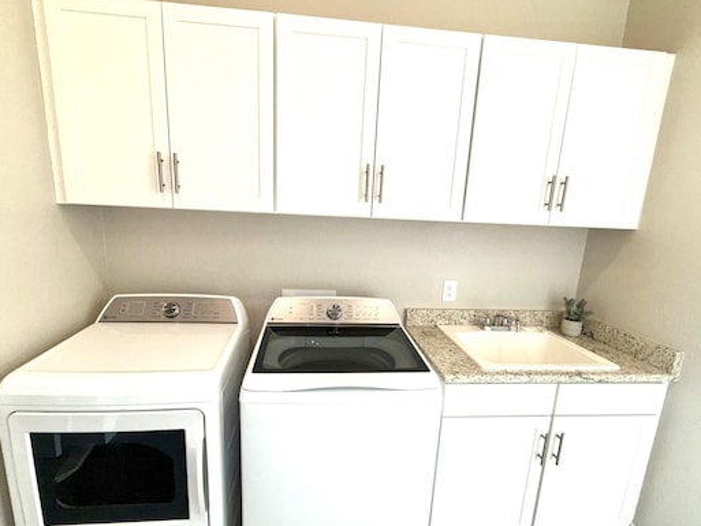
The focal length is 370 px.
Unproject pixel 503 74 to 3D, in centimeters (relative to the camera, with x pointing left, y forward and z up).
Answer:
(-62, 155, 76)

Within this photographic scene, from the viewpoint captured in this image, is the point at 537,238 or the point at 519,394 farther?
the point at 537,238

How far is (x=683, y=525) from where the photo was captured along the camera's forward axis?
1448 millimetres

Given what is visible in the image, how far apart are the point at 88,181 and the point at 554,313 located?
2361 mm

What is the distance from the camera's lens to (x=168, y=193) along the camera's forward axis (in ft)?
4.88

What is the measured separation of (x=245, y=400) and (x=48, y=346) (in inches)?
35.4

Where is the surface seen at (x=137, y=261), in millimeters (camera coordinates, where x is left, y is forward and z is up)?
(1068, 1821, 0)

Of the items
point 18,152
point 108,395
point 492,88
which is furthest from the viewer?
point 492,88

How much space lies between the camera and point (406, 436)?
3.99 ft

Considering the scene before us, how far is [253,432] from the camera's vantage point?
1.15 metres

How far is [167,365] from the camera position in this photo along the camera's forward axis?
3.89 ft

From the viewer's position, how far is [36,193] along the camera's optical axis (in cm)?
136

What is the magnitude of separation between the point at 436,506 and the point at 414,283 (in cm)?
105

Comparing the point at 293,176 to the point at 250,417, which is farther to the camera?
the point at 293,176

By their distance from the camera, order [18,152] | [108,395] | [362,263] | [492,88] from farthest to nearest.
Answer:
[362,263] > [492,88] > [18,152] > [108,395]

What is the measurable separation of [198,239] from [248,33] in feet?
3.06

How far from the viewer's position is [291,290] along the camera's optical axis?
1.89 meters

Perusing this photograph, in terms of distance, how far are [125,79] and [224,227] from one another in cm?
71

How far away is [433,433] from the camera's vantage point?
1.24 metres

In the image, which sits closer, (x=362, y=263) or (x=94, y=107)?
(x=94, y=107)

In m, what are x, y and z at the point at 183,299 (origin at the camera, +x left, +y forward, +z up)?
(0.78, 1.69, -0.18)

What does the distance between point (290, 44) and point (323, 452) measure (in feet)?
4.88

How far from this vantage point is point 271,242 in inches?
74.0
